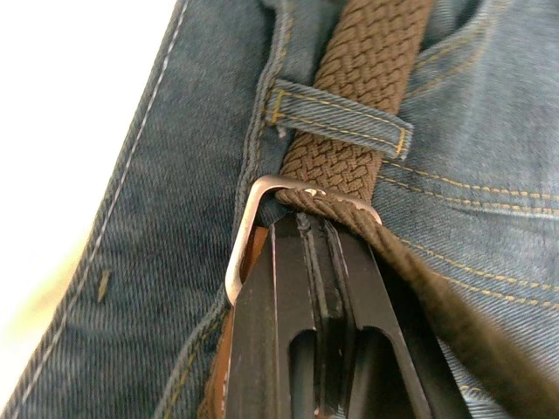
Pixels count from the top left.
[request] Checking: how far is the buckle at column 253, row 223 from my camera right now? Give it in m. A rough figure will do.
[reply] 0.09
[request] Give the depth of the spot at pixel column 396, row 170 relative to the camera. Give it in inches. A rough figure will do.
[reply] 4
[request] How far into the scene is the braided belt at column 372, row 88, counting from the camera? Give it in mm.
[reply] 103
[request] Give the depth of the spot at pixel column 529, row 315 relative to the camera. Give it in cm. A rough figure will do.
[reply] 12
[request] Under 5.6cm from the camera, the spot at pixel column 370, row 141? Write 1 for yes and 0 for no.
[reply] 0
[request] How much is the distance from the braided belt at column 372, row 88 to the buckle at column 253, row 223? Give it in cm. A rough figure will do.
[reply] 5
